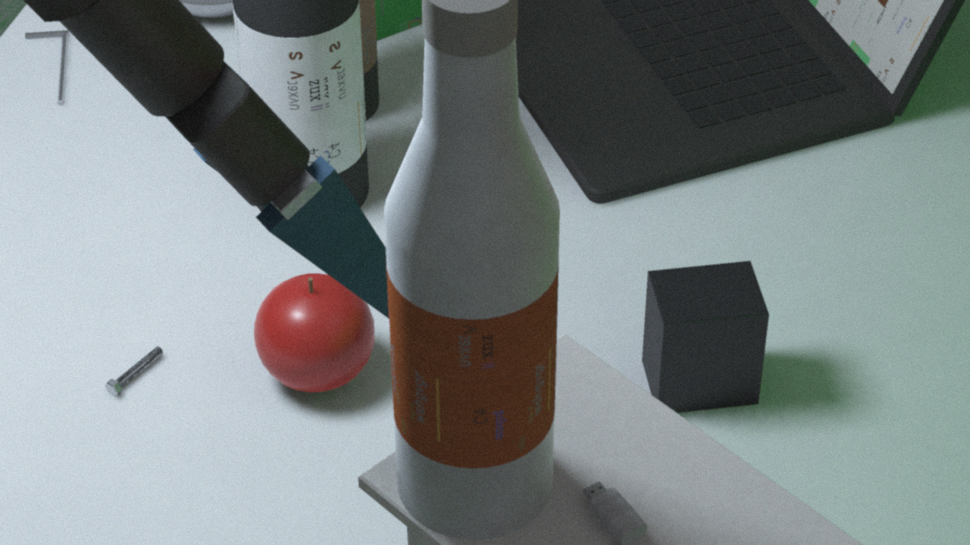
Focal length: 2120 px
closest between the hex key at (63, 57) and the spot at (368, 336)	spot at (368, 336)
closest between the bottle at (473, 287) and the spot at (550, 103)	bottle at (473, 287)
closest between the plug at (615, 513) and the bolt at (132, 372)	plug
